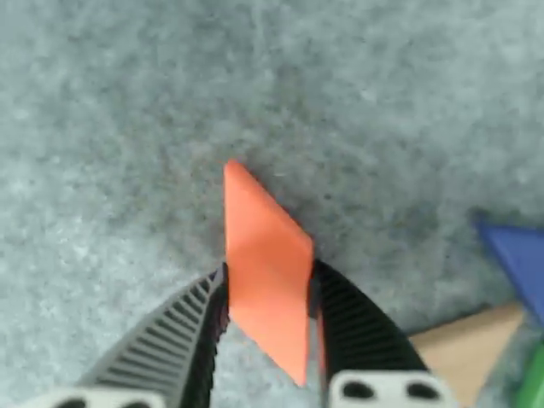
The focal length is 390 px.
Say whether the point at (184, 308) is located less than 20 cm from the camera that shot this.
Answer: Yes.
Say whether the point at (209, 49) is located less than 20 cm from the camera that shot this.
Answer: Yes.
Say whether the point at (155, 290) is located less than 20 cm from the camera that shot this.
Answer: Yes.
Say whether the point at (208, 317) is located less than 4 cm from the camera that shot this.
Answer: No.
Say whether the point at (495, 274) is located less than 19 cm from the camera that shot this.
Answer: Yes.
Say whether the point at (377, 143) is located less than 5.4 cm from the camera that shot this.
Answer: No.
